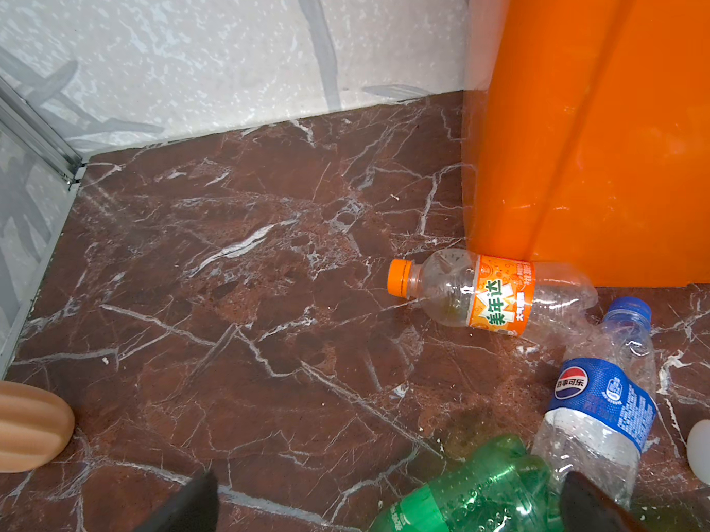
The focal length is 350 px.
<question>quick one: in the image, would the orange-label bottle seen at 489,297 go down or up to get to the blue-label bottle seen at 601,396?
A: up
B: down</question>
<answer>B: down</answer>
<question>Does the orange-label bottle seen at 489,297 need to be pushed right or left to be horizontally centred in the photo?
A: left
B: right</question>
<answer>A: left</answer>
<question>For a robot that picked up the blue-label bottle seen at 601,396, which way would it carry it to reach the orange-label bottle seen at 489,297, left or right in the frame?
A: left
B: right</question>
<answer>A: left</answer>
